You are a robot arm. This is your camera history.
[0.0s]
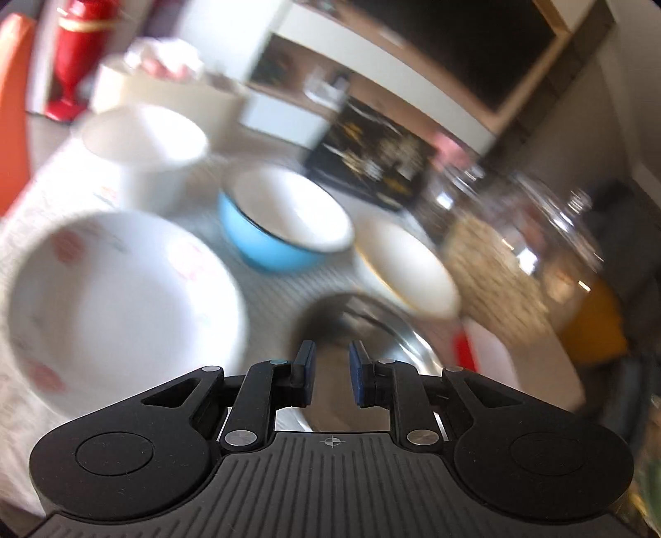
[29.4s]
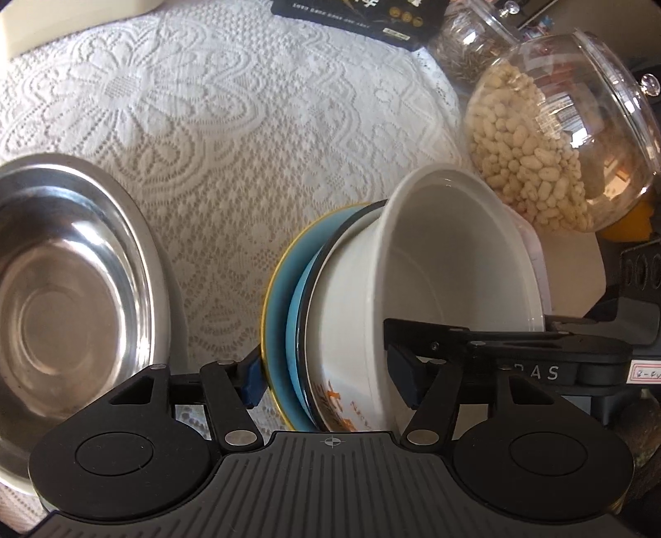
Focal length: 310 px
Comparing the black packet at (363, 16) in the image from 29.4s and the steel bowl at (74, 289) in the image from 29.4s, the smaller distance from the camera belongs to the steel bowl.
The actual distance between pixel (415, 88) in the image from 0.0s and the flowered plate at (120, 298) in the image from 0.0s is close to seventy-seven inches.
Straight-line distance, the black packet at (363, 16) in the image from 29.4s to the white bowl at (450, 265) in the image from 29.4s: fifteen inches.
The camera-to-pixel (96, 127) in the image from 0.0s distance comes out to nine inches.
